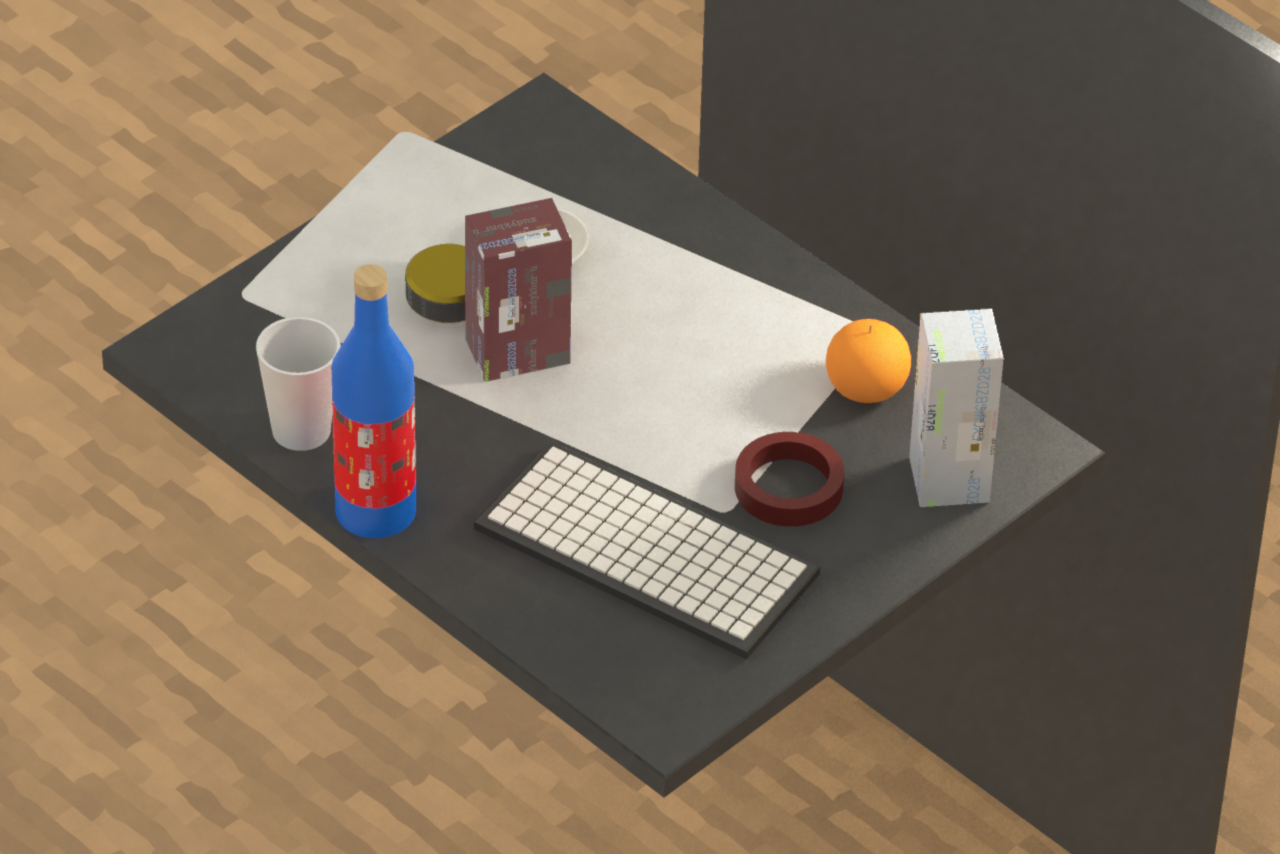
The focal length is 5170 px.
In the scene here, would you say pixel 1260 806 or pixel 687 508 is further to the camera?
pixel 1260 806

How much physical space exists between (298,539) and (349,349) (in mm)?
1451

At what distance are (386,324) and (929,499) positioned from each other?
561 millimetres

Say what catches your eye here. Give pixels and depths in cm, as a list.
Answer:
- box [955, 407]: 480.1 cm
- bottle [373, 418]: 473.7 cm

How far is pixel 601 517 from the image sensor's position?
4.849m

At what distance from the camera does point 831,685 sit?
5990 mm

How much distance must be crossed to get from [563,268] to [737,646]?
0.430 metres

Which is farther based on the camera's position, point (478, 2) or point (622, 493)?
point (478, 2)

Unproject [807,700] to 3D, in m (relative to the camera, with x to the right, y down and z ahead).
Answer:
(0.194, 0.316, 5.973)

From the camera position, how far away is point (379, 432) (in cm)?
475.0

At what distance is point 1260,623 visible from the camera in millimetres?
6074

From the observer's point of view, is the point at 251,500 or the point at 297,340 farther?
the point at 251,500

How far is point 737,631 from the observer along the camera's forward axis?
4.748 meters

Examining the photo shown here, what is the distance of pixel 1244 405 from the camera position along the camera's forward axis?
517.3 cm

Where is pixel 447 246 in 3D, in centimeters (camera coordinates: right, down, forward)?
(-18.9, -17.8, 508.4)

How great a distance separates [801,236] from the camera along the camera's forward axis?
559.1 centimetres

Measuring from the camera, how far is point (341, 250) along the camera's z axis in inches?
201.91

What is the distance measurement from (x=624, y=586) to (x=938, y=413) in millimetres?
333
